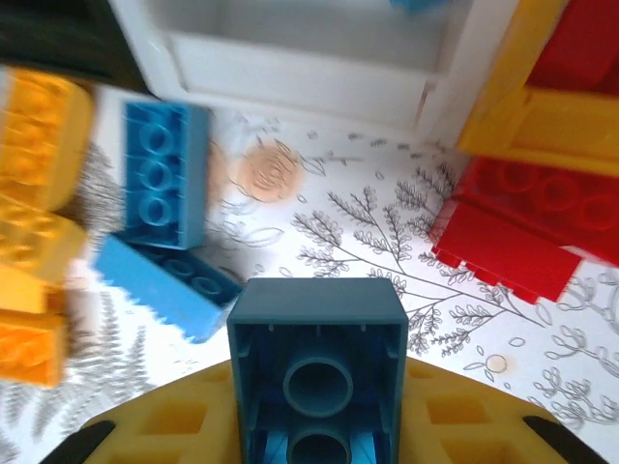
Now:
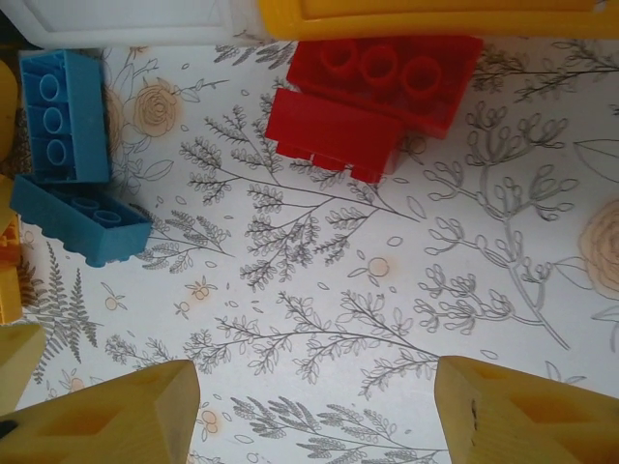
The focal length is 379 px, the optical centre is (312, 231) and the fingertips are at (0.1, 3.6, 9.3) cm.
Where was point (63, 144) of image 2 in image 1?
[165, 204]
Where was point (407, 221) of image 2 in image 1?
[532, 325]
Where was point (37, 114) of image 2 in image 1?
[132, 164]
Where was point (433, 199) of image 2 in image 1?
[562, 309]
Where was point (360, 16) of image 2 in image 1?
[567, 156]
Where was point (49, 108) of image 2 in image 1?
[151, 161]
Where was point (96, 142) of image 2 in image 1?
[197, 201]
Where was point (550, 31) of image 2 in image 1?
out of view
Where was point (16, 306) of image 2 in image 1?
[61, 361]
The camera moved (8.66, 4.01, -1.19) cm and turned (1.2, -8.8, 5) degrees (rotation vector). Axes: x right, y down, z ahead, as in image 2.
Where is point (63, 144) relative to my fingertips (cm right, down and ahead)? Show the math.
Match in image 1: (165, 204)
Lens distortion: small
Corrected for the turn = (165, 204) rotated by (-1.2, 8.8, -5) degrees = (227, 223)
Disparity in x = 227 - 63 = 164 px
Pixels from centre = 227 - 312 = -85 px
Depth = (focal length · move right - pixels from centre · move ahead) / disparity = (379 · 8.66 - (-85) · (-1.19)) / 164 = (3282.14 - 101.15) / 164 = 3180.99 / 164 = 19.4 cm
Right of the camera ≈ -12.9 cm
Down from the camera ≈ -4.5 cm
Offset = (right, down, depth) - fingertips = (-12.9, -4.5, 19.4) - (0.1, 3.6, 9.3) = (-13.0, -8.1, 10.1) cm
Between the fingers? no
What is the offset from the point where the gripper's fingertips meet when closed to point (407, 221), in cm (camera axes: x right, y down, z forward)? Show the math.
Match in image 1: (532, 325)
Lens distortion: small
Corrected for the turn = (532, 325) rotated by (-1.2, 8.8, -5) degrees = (629, 320)
Disparity in x = 629 - 407 = 222 px
Pixels from centre = 629 - 312 = 317 px
Depth = (focal length · move right - pixels from centre · move ahead) / disparity = (379 · 8.66 - 317 · (-1.19)) / 222 = (3282.14 - (-377.23)) / 222 = 3659.37 / 222 = 16.5 cm
Right of the camera = (x - centre x) · depth / focal length = (407 - 312) · 16.5 / 379 = 4.1 cm
Down from the camera = (y - centre y) · depth / focal length = (221 - 231) · 16.5 / 379 = -0.4 cm
Offset = (right, down, depth) - fingertips = (4.1, -0.4, 16.5) - (0.1, 3.6, 9.3) = (4.0, -4.0, 7.2) cm
Between the fingers? no
